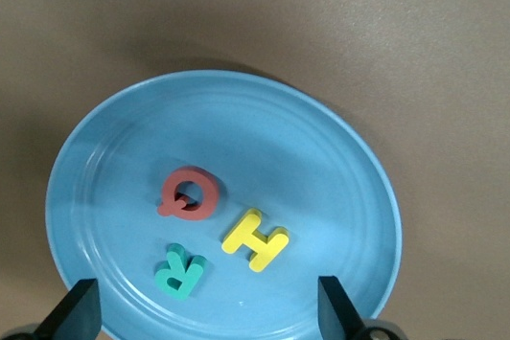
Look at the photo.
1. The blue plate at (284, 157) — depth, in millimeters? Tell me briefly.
I'd say 203 mm.
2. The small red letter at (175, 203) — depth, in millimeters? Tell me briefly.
I'd say 213 mm.
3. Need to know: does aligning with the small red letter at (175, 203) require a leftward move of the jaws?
yes
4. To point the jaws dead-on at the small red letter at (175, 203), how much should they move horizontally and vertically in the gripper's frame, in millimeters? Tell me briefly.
The gripper should go 22 mm left and 22 mm up.
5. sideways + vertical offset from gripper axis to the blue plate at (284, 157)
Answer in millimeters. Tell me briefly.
It's 39 mm right and 49 mm up.
